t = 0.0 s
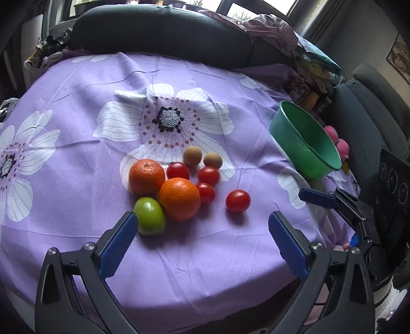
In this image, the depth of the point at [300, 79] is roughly 54.4 centimetres.
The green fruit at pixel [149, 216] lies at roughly 13.5 centimetres from the camera.
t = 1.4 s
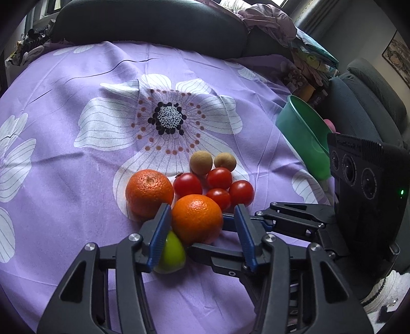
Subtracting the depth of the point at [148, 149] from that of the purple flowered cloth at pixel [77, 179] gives -7.4 centimetres.
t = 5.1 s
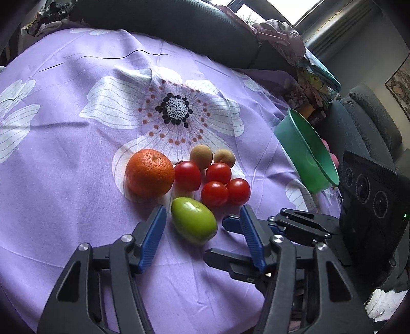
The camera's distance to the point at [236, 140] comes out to 23.4 centimetres.
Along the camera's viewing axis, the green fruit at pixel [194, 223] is 11.2 centimetres out.
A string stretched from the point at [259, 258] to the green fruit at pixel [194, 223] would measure 5.7 centimetres.
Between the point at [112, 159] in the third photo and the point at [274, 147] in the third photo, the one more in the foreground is the point at [112, 159] in the third photo.
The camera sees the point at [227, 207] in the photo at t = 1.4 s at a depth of 15.4 centimetres.
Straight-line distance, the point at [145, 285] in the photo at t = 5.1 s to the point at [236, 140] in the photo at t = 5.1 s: 21.6 centimetres.
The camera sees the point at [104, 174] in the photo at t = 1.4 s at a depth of 11.7 centimetres.
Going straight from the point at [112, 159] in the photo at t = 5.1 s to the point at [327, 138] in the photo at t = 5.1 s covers 94.9 centimetres.
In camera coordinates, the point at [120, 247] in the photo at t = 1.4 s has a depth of 6.5 centimetres.
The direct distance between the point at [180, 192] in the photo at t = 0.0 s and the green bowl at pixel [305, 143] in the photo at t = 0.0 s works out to 21.5 centimetres.
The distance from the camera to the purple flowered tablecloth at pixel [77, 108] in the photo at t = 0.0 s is 19.2 centimetres.
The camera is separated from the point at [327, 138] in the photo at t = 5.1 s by 67.1 centimetres.
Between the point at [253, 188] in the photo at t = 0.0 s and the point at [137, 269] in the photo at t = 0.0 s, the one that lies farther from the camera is the point at [253, 188] in the photo at t = 0.0 s.
